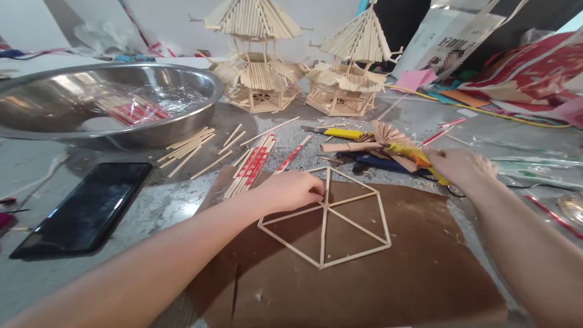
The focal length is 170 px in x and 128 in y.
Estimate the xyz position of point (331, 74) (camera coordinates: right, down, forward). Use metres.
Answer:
(0.099, -0.289, 0.394)

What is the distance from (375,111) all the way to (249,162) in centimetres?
42.6

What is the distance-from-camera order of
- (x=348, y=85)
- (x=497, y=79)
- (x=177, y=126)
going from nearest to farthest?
(x=177, y=126), (x=348, y=85), (x=497, y=79)

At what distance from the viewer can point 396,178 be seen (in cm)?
32.0

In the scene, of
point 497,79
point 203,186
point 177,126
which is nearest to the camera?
point 203,186

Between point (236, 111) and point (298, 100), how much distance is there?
0.191 meters

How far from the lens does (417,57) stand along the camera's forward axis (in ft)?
1.905

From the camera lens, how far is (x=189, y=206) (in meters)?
0.271

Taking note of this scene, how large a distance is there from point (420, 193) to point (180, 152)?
17.80 inches

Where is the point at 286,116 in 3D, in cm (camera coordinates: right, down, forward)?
(-1.2, -17.2, 45.1)

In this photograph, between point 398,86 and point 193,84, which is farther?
point 398,86

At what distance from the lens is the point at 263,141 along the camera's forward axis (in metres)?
0.373

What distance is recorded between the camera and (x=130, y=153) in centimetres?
32.7

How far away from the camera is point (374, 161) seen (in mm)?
331

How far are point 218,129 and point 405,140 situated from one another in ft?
1.410

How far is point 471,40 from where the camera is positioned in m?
0.474

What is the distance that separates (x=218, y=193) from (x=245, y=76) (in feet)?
1.034

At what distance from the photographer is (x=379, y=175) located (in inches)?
12.74

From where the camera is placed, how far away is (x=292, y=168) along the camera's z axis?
0.329 meters

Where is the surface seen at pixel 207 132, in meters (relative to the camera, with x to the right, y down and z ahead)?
(-0.181, -0.092, 0.380)

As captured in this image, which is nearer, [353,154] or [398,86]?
[353,154]

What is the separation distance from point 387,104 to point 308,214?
21.14 inches
